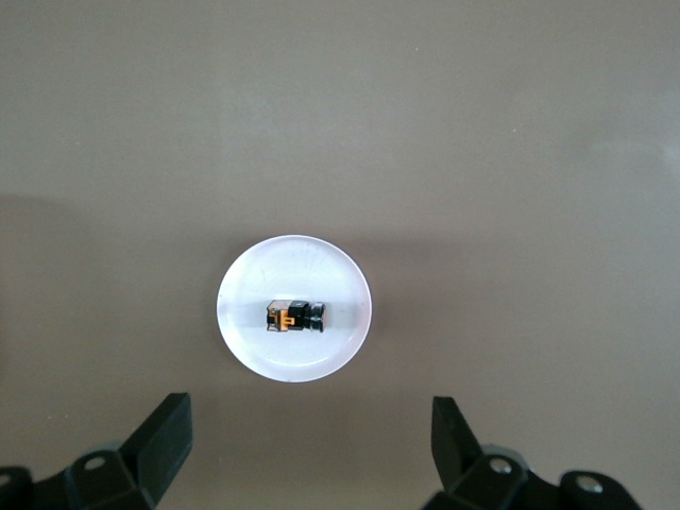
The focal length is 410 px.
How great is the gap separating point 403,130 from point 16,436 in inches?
24.31

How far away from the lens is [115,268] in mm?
489

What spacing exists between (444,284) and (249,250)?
0.244 m

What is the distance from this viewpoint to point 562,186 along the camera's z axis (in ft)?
1.650

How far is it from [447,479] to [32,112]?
21.53 inches

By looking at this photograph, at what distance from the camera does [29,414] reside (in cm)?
51.7

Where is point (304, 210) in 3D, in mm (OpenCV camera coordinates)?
(-45, -55, 490)

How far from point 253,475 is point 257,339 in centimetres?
19.6

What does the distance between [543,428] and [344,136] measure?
18.74 inches

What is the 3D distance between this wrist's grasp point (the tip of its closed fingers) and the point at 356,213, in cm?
35.0

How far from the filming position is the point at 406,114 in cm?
47.6

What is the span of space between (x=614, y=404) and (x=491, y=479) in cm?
59.6

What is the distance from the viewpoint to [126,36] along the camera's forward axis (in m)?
0.443

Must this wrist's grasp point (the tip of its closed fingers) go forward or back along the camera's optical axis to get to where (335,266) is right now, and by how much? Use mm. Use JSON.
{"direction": "forward", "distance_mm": 338}

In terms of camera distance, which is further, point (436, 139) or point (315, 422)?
point (315, 422)

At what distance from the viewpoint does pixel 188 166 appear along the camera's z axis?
1.549 ft

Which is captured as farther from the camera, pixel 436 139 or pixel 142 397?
pixel 142 397

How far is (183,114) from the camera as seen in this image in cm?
46.1

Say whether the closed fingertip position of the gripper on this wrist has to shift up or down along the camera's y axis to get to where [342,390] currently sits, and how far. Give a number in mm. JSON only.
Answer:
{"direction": "down", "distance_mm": 115}

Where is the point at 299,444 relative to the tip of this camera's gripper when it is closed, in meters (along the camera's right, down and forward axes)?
(-0.047, 0.191, 0.383)

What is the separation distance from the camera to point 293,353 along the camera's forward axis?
20.46 inches

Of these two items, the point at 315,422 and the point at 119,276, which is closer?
the point at 119,276

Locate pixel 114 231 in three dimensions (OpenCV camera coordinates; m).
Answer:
(-0.269, -0.030, 0.481)

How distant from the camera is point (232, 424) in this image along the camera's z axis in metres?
0.536

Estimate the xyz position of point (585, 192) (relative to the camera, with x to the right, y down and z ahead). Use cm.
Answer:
(30.2, -8.0, 50.6)
